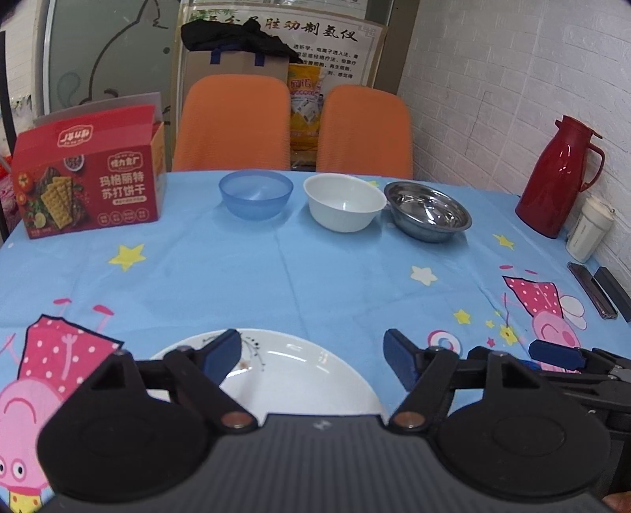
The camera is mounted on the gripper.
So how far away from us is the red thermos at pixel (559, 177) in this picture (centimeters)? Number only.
49.4

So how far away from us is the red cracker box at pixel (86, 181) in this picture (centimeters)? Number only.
26.7

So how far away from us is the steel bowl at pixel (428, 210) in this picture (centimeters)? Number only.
46.0

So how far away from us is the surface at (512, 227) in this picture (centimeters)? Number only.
55.0

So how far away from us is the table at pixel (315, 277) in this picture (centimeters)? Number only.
32.1

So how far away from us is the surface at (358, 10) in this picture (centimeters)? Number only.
98.0

